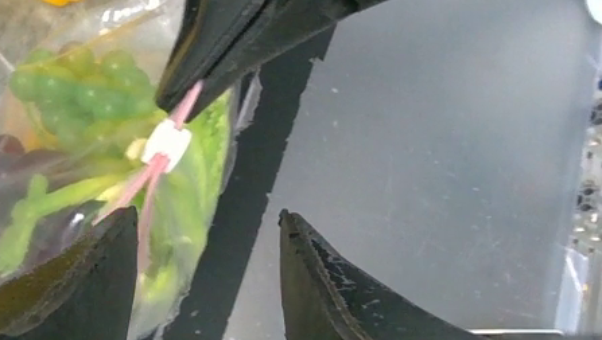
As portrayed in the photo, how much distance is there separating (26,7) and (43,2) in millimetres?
15

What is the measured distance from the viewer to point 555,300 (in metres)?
0.704

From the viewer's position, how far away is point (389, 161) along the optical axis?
23.79 inches

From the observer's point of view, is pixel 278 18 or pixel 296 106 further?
pixel 296 106

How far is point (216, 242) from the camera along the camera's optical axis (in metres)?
0.492

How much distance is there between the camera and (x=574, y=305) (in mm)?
718

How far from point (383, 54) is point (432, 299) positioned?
0.256 metres

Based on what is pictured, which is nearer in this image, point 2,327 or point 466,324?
point 2,327

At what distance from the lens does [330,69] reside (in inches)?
22.85

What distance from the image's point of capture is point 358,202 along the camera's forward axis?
577 mm

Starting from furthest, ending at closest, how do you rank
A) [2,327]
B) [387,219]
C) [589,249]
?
1. [589,249]
2. [387,219]
3. [2,327]

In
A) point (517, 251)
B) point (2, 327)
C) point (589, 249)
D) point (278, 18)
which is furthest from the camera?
point (589, 249)

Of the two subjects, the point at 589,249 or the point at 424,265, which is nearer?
the point at 424,265

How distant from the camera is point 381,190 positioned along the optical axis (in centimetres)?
59.4

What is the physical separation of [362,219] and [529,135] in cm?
27.0

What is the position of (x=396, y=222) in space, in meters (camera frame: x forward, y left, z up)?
(0.598, -0.093, -0.052)

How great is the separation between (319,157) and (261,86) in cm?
8.8

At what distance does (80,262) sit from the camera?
10.1cm

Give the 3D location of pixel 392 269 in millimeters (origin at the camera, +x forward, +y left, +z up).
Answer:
(588, -88, -97)

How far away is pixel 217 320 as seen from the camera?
0.485 meters

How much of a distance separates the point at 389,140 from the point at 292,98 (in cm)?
11.8

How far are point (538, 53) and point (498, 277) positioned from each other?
287 mm

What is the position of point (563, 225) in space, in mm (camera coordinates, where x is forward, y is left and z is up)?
(728, -308, -65)
